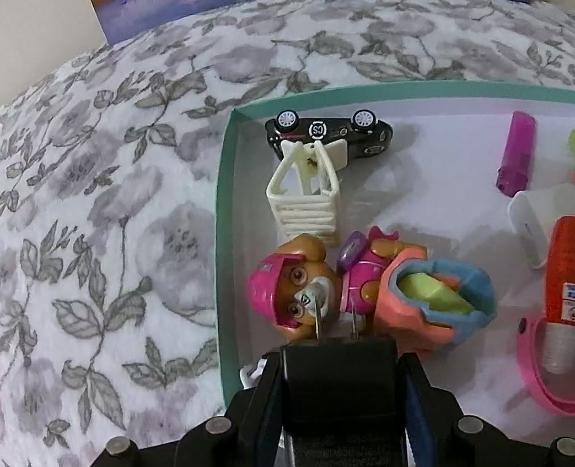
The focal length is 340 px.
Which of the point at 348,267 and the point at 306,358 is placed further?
the point at 348,267

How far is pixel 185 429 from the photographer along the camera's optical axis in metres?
0.16

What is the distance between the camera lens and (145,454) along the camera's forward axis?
68 millimetres

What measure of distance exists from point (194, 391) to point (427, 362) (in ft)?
0.41

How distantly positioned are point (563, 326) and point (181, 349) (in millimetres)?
197

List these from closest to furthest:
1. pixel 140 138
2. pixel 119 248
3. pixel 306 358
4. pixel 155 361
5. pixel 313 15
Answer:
pixel 306 358 → pixel 155 361 → pixel 119 248 → pixel 140 138 → pixel 313 15

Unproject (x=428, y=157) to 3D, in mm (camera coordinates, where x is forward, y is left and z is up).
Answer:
(199, -88, 51)

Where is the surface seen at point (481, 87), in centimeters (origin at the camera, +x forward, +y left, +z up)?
(19.3, -12.9, 10.8)

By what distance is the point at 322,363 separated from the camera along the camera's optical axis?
0.329ft

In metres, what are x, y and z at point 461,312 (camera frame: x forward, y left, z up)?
(0.099, -0.057, -0.025)

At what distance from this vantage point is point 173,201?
0.23 meters

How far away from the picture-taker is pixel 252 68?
0.28 meters

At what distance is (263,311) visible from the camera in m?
0.14

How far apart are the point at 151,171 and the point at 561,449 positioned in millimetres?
277

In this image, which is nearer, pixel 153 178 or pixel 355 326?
pixel 355 326

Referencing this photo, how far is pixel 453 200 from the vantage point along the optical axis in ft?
0.60

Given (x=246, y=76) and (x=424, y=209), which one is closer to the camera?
(x=424, y=209)

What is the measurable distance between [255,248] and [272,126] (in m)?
0.07

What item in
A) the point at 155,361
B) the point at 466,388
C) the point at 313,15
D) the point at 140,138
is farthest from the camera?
the point at 313,15

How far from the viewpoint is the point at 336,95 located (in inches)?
8.14

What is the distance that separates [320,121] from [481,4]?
1.087ft

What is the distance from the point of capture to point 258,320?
172 mm

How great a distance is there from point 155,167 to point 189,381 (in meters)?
0.16
